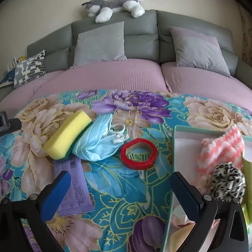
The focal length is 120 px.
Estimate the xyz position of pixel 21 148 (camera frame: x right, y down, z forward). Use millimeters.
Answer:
(-268, 51, 214)

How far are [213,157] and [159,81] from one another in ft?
1.301

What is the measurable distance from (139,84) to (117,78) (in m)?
0.107

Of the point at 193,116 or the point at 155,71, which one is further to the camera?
the point at 155,71

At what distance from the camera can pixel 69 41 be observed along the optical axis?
0.860m

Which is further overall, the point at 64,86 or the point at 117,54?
the point at 117,54

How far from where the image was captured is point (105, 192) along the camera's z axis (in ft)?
0.492

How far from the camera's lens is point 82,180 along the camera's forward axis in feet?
0.496

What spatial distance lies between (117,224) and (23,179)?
20.7 centimetres

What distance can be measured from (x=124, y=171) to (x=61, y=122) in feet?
0.671

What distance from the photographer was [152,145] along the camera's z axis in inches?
7.46

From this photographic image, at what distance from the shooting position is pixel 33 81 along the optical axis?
73.3 cm

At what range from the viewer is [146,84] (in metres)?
0.417

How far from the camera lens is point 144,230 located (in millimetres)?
108

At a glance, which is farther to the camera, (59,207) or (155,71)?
(155,71)

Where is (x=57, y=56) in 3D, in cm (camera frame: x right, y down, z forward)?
(-64.5, -69.8, 87.5)

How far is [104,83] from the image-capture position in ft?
1.427
